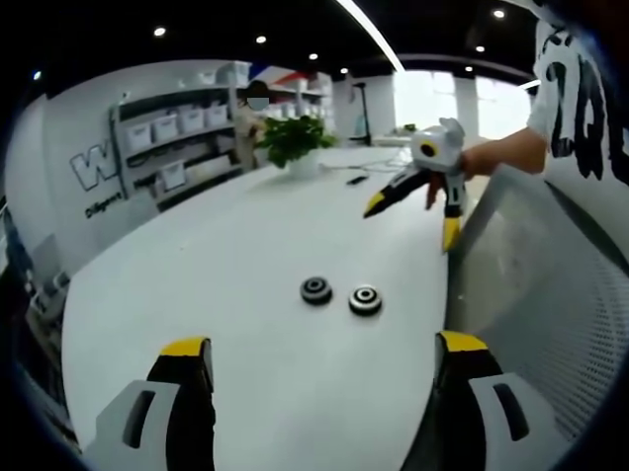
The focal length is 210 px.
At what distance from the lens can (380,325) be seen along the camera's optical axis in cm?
23.0

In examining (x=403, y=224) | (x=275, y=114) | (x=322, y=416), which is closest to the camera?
(x=322, y=416)

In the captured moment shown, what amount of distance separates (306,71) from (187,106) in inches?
112.34

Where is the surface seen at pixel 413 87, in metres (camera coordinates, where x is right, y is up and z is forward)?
(2.193, 3.366, 3.467)

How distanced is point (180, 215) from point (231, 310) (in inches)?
28.06

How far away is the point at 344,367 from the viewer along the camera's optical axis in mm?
188

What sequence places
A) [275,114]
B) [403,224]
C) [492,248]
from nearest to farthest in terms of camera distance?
[492,248]
[403,224]
[275,114]

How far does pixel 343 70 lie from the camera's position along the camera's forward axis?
393.9cm

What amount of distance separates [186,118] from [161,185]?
0.778m

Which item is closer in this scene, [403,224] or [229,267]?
[229,267]

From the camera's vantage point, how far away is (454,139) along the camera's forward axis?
22.7 centimetres

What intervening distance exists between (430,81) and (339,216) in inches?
196.81

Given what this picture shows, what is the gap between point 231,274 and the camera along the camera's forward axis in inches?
14.33

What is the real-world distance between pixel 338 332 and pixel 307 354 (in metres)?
0.047

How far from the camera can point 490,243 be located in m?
0.242

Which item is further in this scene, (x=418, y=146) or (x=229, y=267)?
(x=229, y=267)

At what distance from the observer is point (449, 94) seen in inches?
121.89

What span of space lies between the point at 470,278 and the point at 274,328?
30.1 cm

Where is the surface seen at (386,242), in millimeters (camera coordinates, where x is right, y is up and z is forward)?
(138, -13, 388)

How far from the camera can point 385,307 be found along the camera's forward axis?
25.3cm

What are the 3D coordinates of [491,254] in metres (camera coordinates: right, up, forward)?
(0.262, -0.026, 0.230)

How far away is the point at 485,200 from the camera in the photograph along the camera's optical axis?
27.0cm

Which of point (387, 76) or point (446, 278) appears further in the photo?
point (387, 76)
